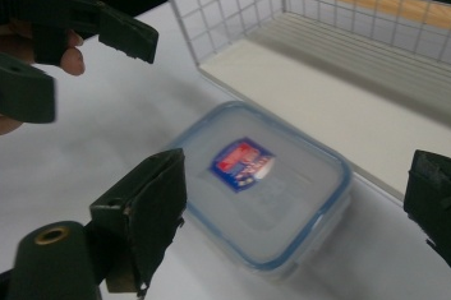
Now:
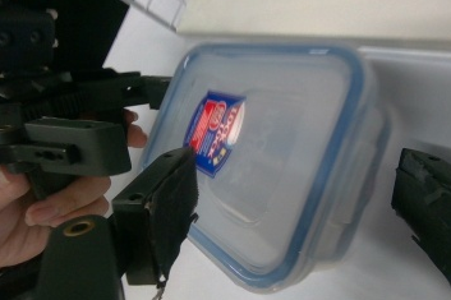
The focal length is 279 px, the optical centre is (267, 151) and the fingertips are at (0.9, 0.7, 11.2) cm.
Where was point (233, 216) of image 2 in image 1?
[244, 223]
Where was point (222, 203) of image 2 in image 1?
[239, 212]
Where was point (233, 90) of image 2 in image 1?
[266, 146]
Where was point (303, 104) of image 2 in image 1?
[314, 177]
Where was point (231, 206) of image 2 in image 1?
[246, 216]
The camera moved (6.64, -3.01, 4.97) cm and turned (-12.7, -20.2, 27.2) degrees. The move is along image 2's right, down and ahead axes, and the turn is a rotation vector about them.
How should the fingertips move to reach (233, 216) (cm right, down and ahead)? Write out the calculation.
Match in image 1: (244, 223)
Lens distortion: small
With the camera's turn undone = (244, 223) rotated by (12.7, 20.2, -27.2) degrees = (362, 142)
Disparity in x = 362 - 233 = 129 px
Pixels from centre = 362 - 267 = 95 px
Depth = (focal length * move right - pixels from centre * move ahead) / disparity = (279 * 6.64 - 95 * 4.97) / 129 = (1852.56 - 472.15) / 129 = 1380.41 / 129 = 10.7 cm
Right of the camera = (x - centre x) * depth / focal length = (233 - 267) * 10.7 / 279 = -1.3 cm
Down from the camera = (y - centre y) * depth / focal length = (216 - 151) * 10.7 / 279 = 2.5 cm
From the fingertips = (right, down, depth) - fingertips = (-1.3, 2.5, 10.7) - (0.9, 0.7, 11.2) = (-2.2, 1.8, -0.5) cm
Between the fingers? maybe
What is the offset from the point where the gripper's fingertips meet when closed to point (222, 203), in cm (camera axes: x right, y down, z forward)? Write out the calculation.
Match in image 1: (239, 212)
Lens distortion: small
With the camera's turn undone = (239, 212) rotated by (12.7, 20.2, -27.2) degrees = (352, 135)
Disparity in x = 352 - 222 = 130 px
Pixels from centre = 352 - 267 = 85 px
Depth = (focal length * move right - pixels from centre * move ahead) / disparity = (279 * 6.64 - 85 * 4.97) / 130 = (1852.56 - 422.45) / 130 = 1430.11 / 130 = 11.0 cm
Right of the camera = (x - centre x) * depth / focal length = (222 - 267) * 11.0 / 279 = -1.8 cm
Down from the camera = (y - centre y) * depth / focal length = (203 - 151) * 11.0 / 279 = 2.1 cm
From the fingertips = (right, down, depth) - fingertips = (-1.8, 2.1, 11.0) - (0.9, 0.7, 11.2) = (-2.7, 1.4, -0.2) cm
Between the fingers? maybe
